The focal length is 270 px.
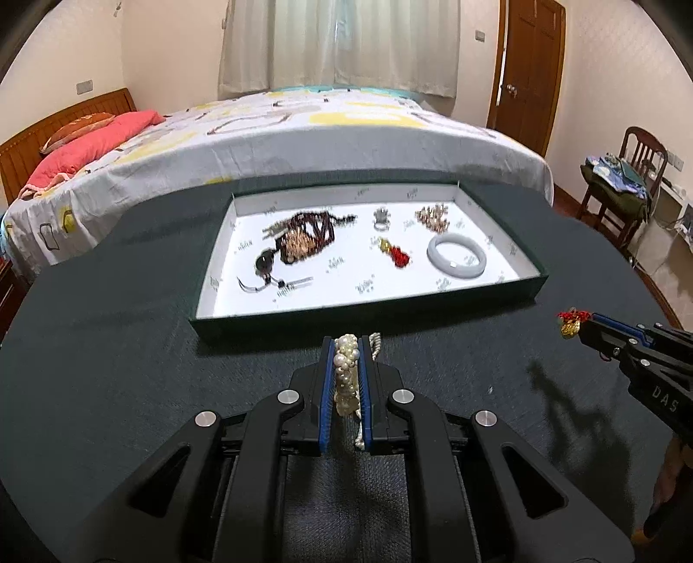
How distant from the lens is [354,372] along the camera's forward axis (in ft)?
0.381

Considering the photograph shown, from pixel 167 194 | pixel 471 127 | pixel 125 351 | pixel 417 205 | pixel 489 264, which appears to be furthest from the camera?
pixel 471 127

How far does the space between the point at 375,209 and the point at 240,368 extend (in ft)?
0.853

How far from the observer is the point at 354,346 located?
122 millimetres

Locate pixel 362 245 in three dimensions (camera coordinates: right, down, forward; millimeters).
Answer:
(17, -37, 289)

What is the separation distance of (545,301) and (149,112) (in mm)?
1820

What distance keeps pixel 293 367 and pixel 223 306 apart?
90 mm

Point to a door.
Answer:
(529,65)

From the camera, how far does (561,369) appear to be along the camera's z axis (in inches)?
6.85

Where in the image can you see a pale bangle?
[456, 258]

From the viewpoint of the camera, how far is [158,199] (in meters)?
0.428

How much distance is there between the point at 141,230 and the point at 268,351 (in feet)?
1.091

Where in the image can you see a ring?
(382,219)

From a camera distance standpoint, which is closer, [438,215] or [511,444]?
[511,444]

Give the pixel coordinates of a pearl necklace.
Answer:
(345, 373)

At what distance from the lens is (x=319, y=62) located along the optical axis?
1.294 m

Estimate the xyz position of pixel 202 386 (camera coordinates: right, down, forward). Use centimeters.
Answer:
(-10.7, 8.0, 16.7)

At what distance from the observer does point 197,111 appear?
44.47 inches

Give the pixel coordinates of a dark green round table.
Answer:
(108,347)

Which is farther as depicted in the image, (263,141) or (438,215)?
(263,141)

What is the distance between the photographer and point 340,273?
0.256 metres

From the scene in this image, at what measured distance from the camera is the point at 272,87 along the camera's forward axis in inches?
54.60

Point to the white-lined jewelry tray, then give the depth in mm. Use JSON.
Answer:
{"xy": [364, 310], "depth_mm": 189}
